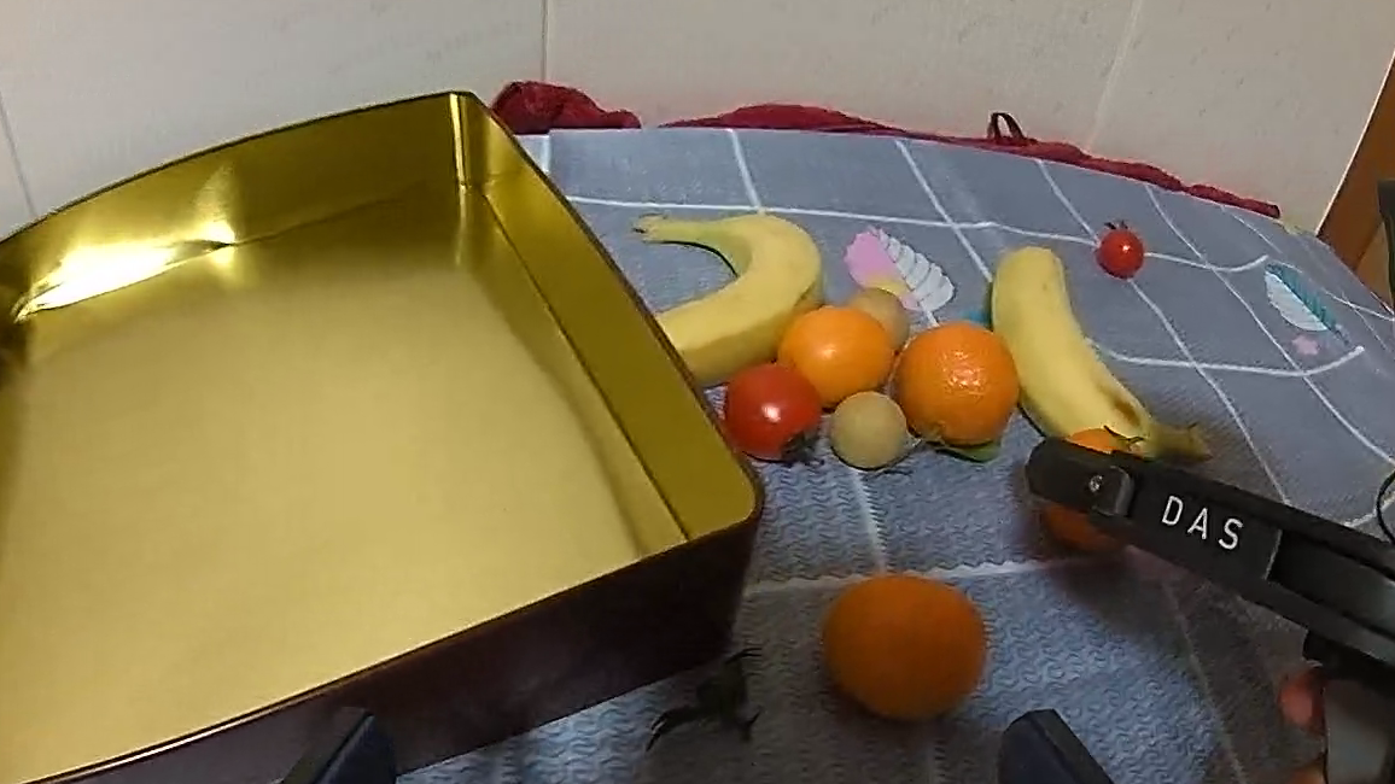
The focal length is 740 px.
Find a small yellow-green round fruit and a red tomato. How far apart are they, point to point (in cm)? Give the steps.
Small yellow-green round fruit: pixel (868, 425), depth ≈ 22.4 cm
Red tomato: pixel (774, 409), depth ≈ 22.0 cm
Offset in the image plane ≈ 3.0 cm
Depth offset = 22.4 - 22.0 = 0.4 cm
Straight-line distance = √(offset in the image plane² + depth offset²) = √(3.0² + 0.4²) = 3.0 cm
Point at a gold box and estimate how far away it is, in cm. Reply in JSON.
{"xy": [317, 409], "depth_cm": 23.0}
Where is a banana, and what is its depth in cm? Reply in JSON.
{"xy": [719, 332], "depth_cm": 23.8}
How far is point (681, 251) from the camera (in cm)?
30.9
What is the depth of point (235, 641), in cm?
17.4
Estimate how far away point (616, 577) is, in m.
0.135
